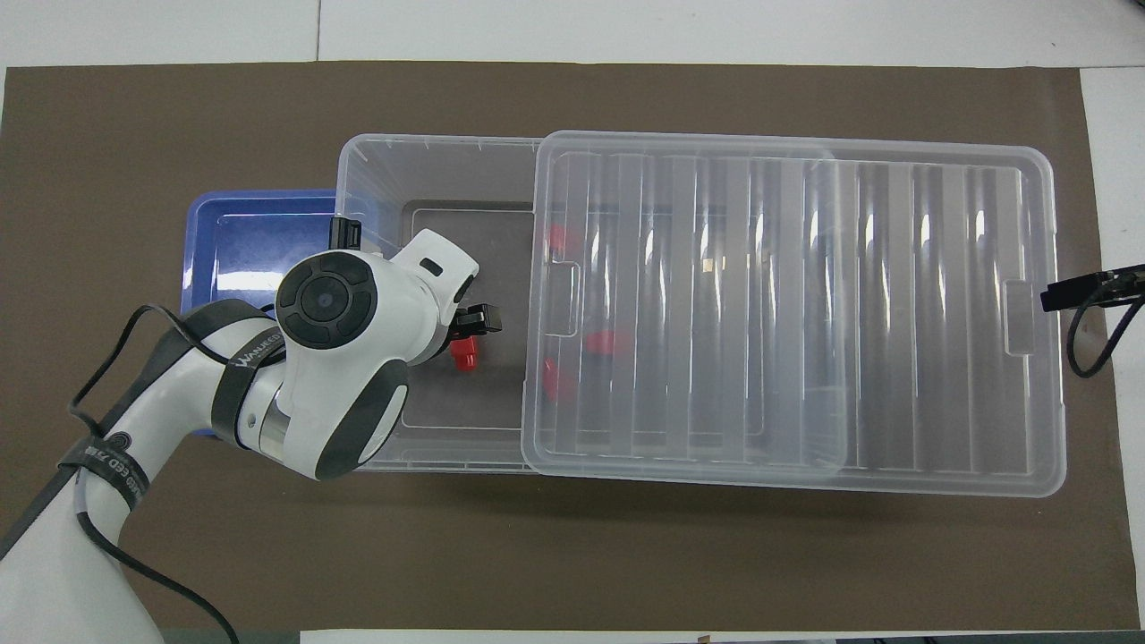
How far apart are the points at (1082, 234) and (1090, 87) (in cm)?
22.0
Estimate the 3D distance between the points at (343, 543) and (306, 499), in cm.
7.7
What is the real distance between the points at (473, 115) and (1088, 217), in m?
0.89
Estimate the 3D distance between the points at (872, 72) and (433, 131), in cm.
64.5
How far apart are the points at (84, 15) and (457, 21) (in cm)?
56.3
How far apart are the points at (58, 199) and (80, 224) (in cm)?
5.1
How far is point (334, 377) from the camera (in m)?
0.43
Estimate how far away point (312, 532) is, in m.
0.82
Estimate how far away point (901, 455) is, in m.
0.66
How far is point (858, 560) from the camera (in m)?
0.82
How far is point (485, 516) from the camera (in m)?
0.83
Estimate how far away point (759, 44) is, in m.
0.91
